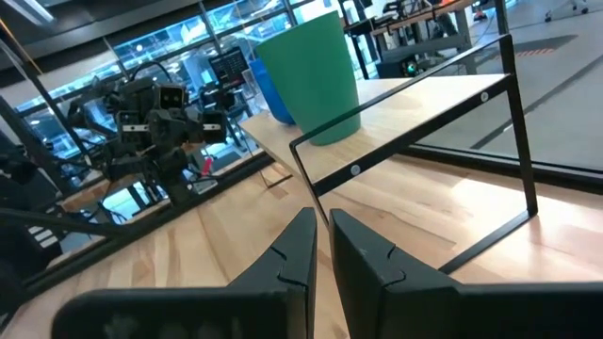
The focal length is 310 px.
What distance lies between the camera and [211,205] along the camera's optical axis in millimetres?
679

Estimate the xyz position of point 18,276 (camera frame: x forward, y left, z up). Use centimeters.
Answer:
(61.0, 56.7, -21.8)

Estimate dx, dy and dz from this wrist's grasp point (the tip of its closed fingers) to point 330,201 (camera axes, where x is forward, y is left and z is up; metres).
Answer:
(0.385, -0.038, -0.034)

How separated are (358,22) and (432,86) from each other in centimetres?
381.7

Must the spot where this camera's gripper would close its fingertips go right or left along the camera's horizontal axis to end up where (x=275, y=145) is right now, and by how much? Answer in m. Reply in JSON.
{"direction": "left", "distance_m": 0.038}

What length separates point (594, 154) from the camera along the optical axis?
1586 millimetres

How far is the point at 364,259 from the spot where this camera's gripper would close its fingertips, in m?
0.038

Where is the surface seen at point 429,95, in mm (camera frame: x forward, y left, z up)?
(291, -123, 69)

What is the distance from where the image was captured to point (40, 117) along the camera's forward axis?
3.314m

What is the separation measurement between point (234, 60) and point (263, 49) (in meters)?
4.007

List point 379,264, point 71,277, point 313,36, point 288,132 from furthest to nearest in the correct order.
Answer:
point 71,277 > point 288,132 > point 313,36 > point 379,264

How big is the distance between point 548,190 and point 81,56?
438.7cm

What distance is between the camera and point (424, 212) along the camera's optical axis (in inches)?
14.89

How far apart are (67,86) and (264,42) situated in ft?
13.933

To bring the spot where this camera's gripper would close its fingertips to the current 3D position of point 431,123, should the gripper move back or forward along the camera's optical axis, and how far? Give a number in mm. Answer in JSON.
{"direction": "forward", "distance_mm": 132}

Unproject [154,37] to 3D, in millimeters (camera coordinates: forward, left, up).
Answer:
(3670, 1766, 1585)

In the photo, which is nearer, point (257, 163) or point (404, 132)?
point (404, 132)

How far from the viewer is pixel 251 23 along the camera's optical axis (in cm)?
394.8

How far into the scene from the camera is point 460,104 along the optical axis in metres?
0.246

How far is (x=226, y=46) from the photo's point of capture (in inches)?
154.70

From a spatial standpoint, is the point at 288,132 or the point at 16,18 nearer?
the point at 288,132

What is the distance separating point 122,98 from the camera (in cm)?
52.5

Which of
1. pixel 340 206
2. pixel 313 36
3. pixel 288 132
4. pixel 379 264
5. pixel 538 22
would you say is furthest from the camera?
pixel 538 22

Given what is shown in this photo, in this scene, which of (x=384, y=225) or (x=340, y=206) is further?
(x=340, y=206)

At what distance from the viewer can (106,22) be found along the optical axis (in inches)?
136.61

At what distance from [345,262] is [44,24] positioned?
4510 millimetres

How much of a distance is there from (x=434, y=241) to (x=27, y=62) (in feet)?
14.654
